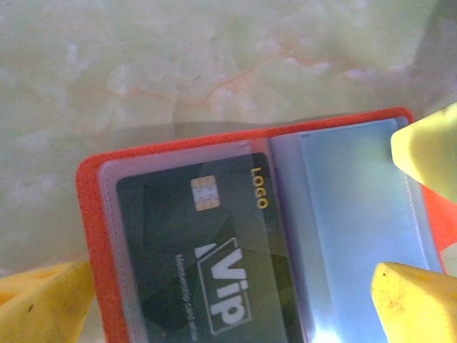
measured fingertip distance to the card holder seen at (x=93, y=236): 5 cm.
